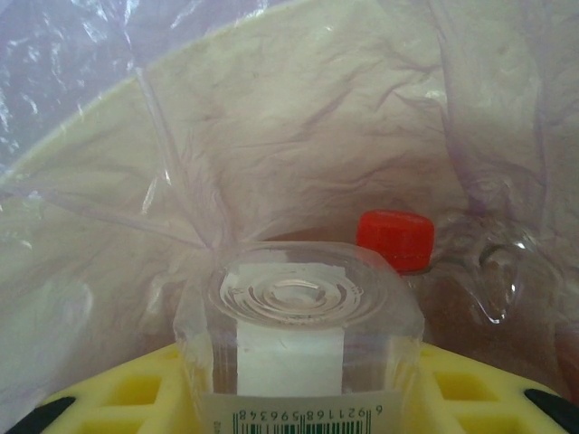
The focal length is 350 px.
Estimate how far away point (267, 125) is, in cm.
11.9
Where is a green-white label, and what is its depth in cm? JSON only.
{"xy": [373, 411], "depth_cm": 6.4}
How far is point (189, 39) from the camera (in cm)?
9.3
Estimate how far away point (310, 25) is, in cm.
9.4
